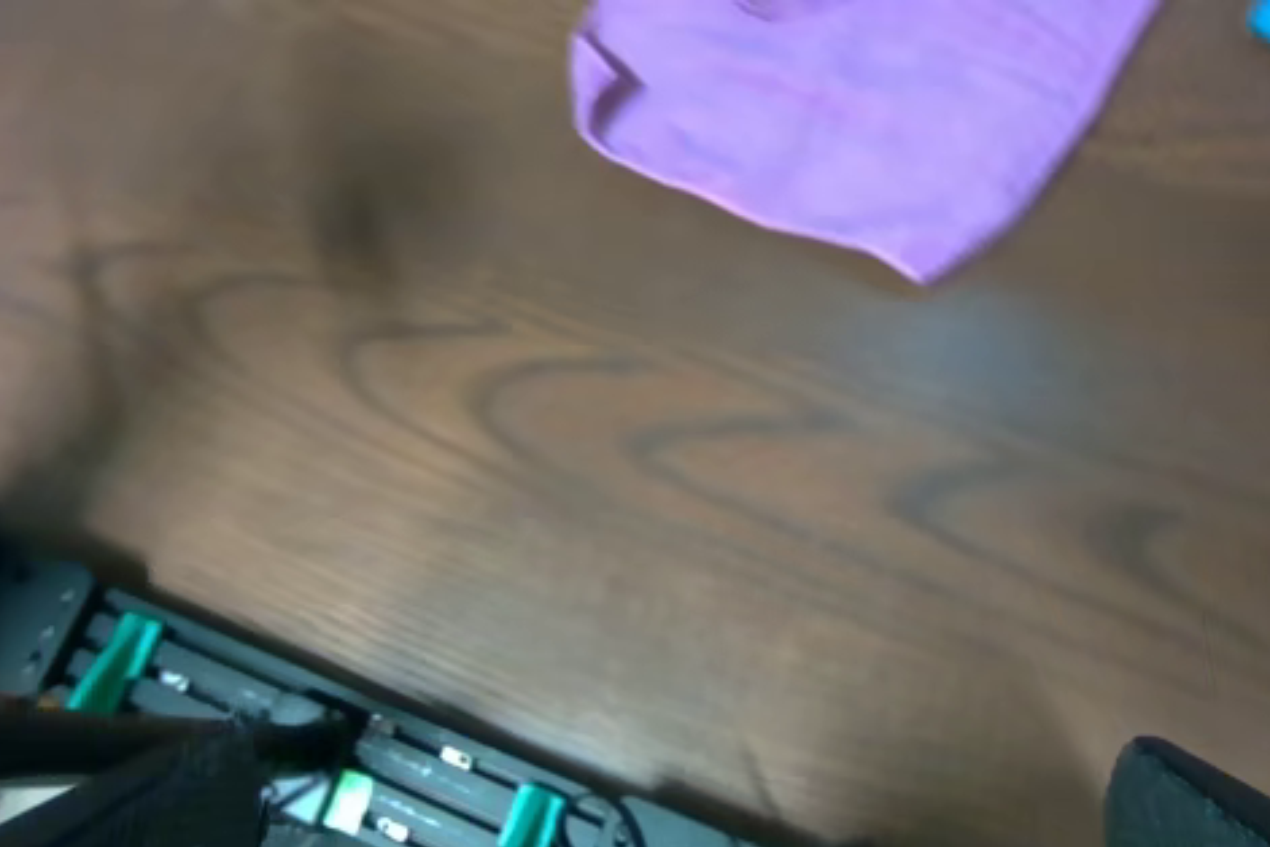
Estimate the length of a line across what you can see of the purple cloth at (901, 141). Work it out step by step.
Physical span ≈ 26.6 cm
Opposite edges: (591, 141), (1071, 141)
Span in the image = 1071 - 591 = 480 px
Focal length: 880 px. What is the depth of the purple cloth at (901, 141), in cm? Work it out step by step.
Depth = focal length × physical span / span in the image = 880 × 26.6 / 480 = 48.8 cm
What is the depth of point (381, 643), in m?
0.44
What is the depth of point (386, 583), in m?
0.45
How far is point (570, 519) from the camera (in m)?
0.45
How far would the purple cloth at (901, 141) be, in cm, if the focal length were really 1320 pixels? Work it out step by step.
Depth = focal length × physical span / span in the image = 1320 × 26.6 / 480 = 73.2 cm
